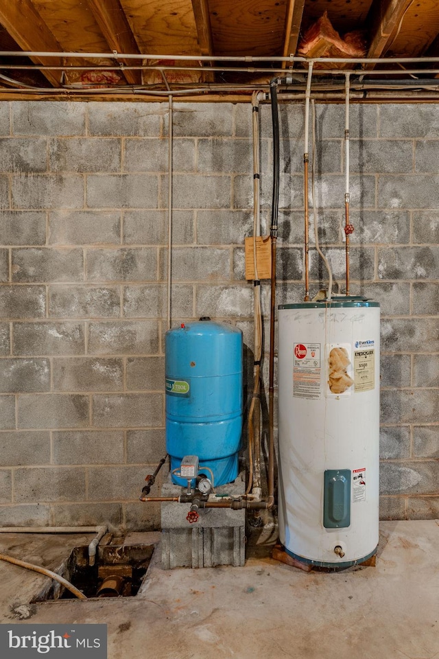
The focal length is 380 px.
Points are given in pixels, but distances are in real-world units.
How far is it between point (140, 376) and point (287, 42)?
1.80 meters

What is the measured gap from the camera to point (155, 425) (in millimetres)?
2131

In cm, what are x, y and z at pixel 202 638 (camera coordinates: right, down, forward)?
(-6, 114, 141)

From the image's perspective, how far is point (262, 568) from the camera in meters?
1.80

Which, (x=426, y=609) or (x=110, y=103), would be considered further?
(x=110, y=103)

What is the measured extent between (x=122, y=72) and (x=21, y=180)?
0.79 metres

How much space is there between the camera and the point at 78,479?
6.98 feet

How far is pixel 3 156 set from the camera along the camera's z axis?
6.87 ft

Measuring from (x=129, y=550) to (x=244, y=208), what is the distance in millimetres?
1929

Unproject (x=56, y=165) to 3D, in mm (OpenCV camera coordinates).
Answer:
(-896, -904, 2102)

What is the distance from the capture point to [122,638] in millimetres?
1412

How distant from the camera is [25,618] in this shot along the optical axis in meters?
1.52

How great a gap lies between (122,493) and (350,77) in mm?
2562

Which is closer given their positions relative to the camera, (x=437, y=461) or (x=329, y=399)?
(x=329, y=399)

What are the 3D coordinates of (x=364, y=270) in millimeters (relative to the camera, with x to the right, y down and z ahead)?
(810, -331, 2133)

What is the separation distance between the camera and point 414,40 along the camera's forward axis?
1967 mm

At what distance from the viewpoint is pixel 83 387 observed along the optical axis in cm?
213

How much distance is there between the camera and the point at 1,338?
2111 mm

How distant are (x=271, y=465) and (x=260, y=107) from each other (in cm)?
189

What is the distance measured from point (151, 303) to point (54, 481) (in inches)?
44.6
